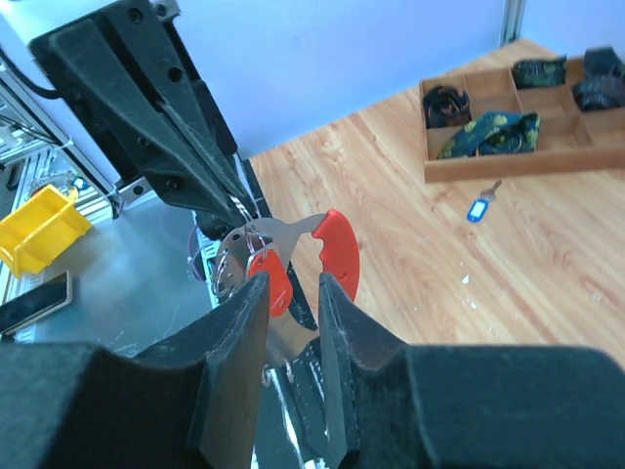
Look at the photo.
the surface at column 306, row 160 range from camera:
80.5 cm
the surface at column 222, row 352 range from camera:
7.6 cm
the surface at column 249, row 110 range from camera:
84.3 cm
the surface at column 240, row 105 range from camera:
82.8 cm
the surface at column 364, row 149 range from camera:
78.3 cm
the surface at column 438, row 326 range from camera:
52.2 cm
